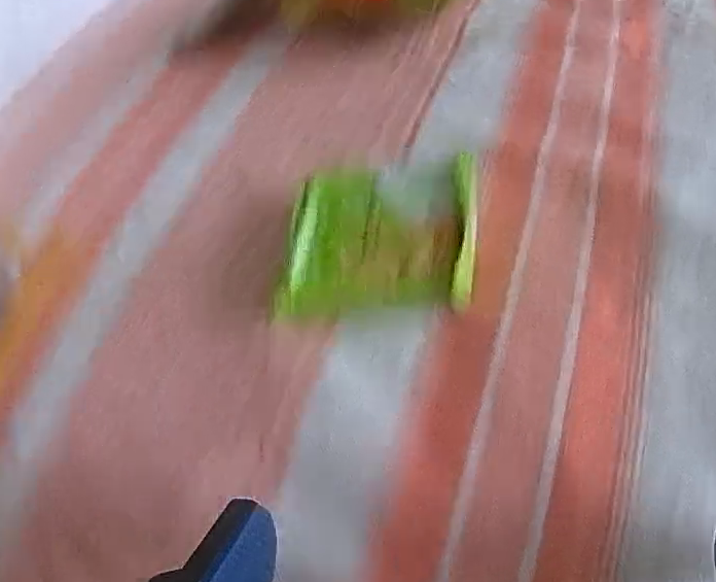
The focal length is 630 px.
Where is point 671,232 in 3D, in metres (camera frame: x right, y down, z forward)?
(0.083, -0.017, 0.155)

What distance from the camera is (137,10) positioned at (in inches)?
16.06

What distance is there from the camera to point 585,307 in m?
0.150

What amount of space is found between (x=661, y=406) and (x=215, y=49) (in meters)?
0.278

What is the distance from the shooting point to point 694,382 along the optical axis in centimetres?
12.8

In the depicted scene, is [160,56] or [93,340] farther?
[160,56]

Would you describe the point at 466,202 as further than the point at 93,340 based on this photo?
No

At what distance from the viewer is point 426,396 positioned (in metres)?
0.149

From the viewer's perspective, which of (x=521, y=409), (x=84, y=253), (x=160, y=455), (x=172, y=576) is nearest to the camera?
(x=172, y=576)

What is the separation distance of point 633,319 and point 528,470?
0.046 metres

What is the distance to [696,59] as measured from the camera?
0.198 metres

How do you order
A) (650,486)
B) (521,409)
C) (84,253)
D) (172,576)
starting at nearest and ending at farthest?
1. (172,576)
2. (650,486)
3. (521,409)
4. (84,253)

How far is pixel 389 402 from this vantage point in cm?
15.2

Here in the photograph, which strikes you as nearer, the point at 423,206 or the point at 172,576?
the point at 172,576

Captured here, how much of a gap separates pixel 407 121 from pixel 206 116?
98mm

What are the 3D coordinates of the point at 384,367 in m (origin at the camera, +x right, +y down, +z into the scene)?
(0.006, 0.019, 0.158)

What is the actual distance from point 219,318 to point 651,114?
15.1cm

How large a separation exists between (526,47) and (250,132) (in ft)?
0.368

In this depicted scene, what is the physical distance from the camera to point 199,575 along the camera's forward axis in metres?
0.090

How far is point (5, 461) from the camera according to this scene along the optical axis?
0.184m

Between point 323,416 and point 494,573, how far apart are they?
58 millimetres

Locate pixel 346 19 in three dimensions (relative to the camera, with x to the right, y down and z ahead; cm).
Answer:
(-1.0, -13.0, 28.7)

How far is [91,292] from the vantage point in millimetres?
219
